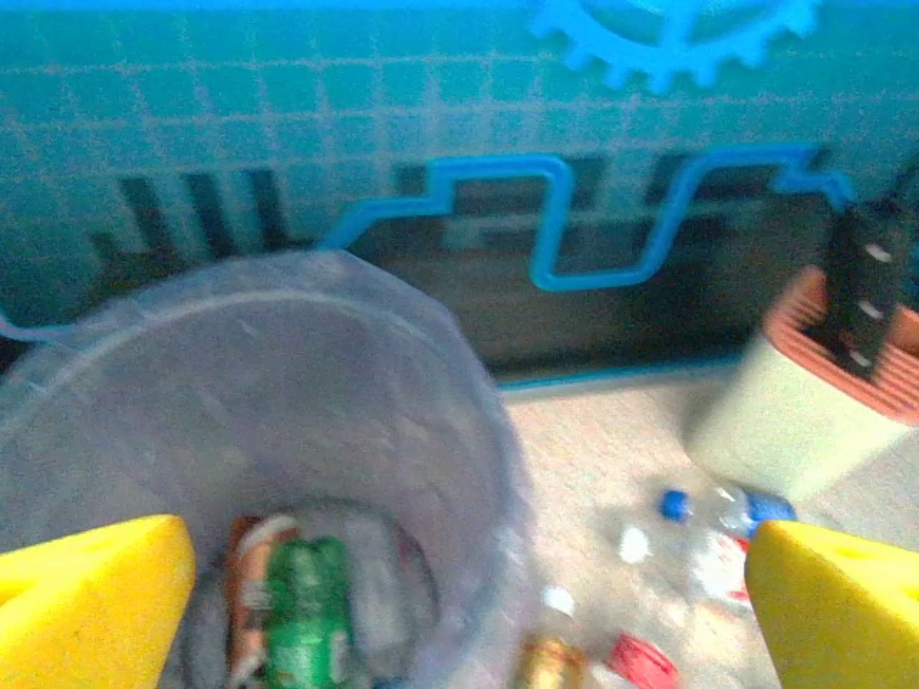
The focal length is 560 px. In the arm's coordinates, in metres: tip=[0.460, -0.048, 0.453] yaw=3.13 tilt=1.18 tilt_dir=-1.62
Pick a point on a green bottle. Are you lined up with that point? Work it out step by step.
Green bottle: pixel (308, 619)
Going straight down, the gripper lands: below the image
Offset right in the image ≈ -0.088 m
Offset up in the image ≈ 0.080 m
Image right, in the arm's axes = (cos(yaw), sin(yaw)) = (cos(3.13), sin(3.13)) = (-1.000, 0.012)
Image up, in the arm's axes = (-sin(yaw), cos(yaw)) = (-0.012, -1.000)
Move = offset right * image right + offset up * image up = -0.088 * (-1.000, 0.012) + 0.080 * (-0.012, -1.000) = (0.087, -0.081) m
Target = tip + move = (0.460, -0.048) + (0.087, -0.081) = (0.547, -0.129) m
Distance to move = sqrt(0.087^2 + (-0.081)^2) = 0.119 m
Lined up (within 0.02 m)? 0.119 >= 0.02, so no
